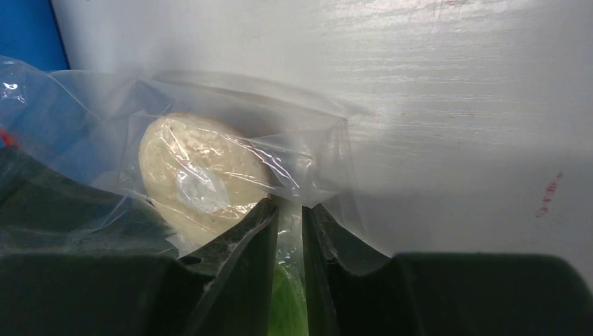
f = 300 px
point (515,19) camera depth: 3.4 in
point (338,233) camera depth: 3.8 in
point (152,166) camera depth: 6.4 in
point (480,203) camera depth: 4.2 in
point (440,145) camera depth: 4.3 in
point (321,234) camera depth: 3.8 in
